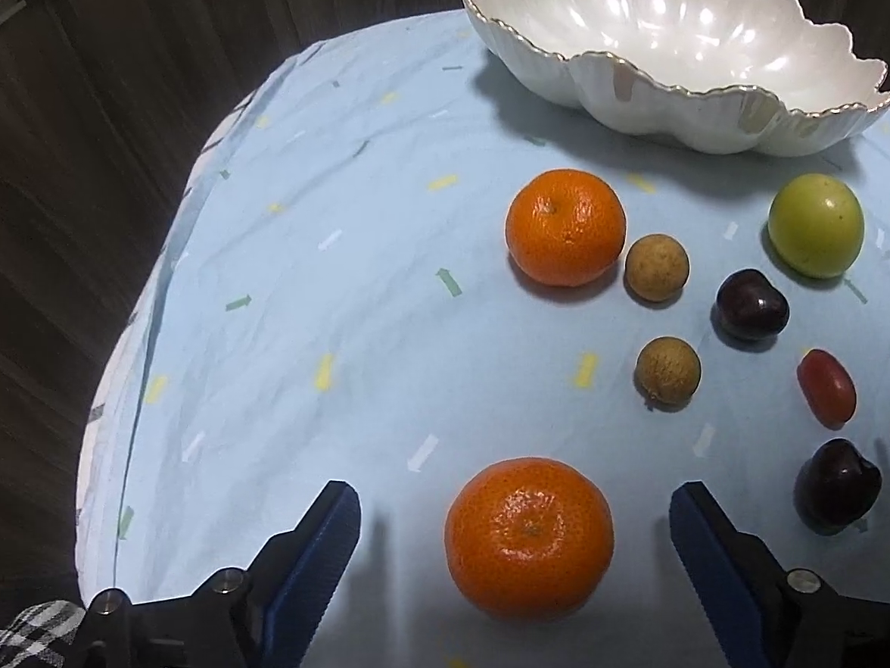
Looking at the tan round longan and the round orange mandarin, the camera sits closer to the round orange mandarin.
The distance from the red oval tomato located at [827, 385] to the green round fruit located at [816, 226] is 2.7 inches.
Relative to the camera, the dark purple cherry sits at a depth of 6.2 inches.
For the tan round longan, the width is 1.0 inches.
